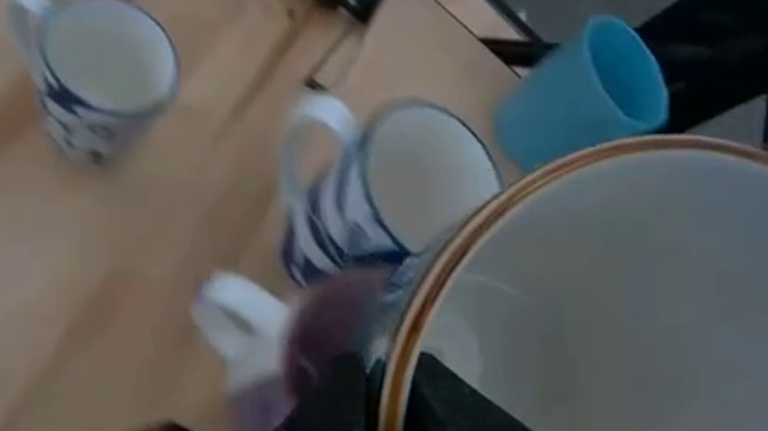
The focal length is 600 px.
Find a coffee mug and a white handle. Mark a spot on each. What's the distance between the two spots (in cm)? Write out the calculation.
Coffee mug: pixel (99, 51), depth ≈ 37.6 cm
White handle: pixel (240, 313), depth ≈ 24.6 cm
Gap across the image ≈ 19.1 cm
Depth gap = 37.6 - 24.6 = 13.0 cm
Straight-line distance = √(gap across the image² + depth gap²) = √(19.1² + 13.0²) = 23.1 cm
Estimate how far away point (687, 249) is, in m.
0.117
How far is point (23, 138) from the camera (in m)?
0.442
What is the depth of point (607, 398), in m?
0.131
